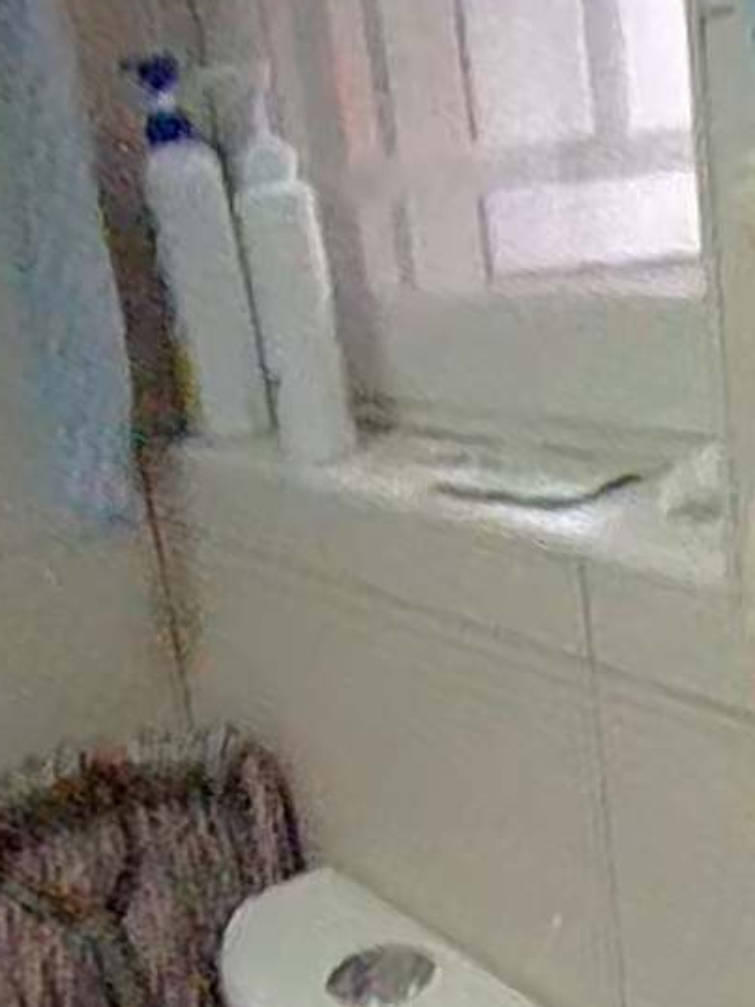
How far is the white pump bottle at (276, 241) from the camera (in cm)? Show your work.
Edges: (237, 67), (332, 463)
Real span ≈ 26.6 cm
Span in the image = √((332 - 237)² + (463 - 67)²) = 407 px
Focal length ≈ 1460 px
Depth = focal length × real span / span in the image = 1460 × 26.6 / 407 = 95.4 cm
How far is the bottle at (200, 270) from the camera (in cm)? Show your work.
Edges: (161, 53), (236, 440)
Real span ≈ 28.9 cm
Span in the image = √((236 - 161)² + (440 - 53)²) = 394 px
Depth = focal length × real span / span in the image = 1460 × 28.9 / 394 = 107.1 cm
